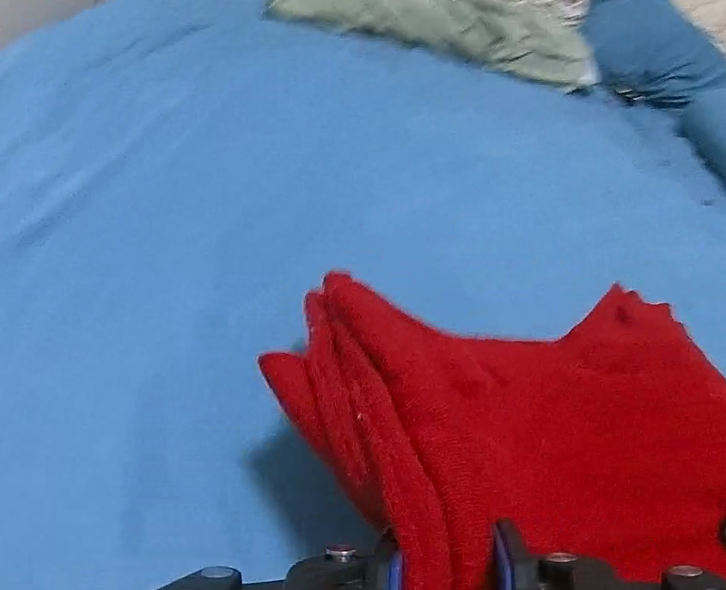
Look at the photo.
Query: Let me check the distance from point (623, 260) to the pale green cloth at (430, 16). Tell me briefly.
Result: Around 727 mm, point to point.
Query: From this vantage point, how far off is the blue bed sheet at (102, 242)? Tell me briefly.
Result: Approximately 333 mm.
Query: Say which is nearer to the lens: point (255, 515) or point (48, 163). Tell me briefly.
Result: Point (255, 515), by the look of it.
